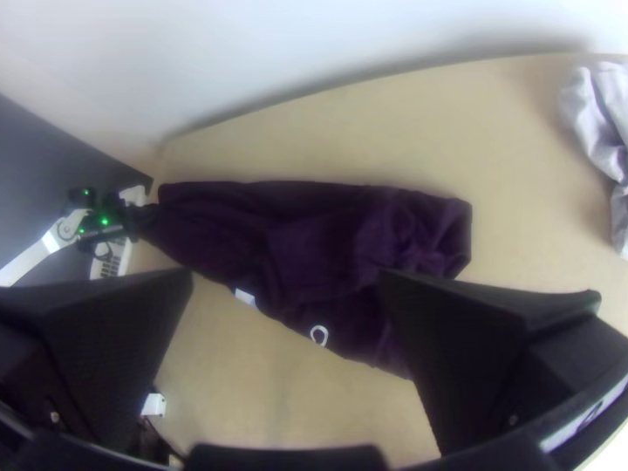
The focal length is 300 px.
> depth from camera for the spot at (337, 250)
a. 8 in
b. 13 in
b. 13 in
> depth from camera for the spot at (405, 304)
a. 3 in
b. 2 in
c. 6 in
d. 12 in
a. 3 in
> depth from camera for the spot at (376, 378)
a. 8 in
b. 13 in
b. 13 in
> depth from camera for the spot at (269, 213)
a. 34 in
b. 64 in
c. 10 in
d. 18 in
d. 18 in
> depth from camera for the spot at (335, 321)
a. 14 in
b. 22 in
a. 14 in
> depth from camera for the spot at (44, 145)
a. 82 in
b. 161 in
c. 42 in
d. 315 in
c. 42 in
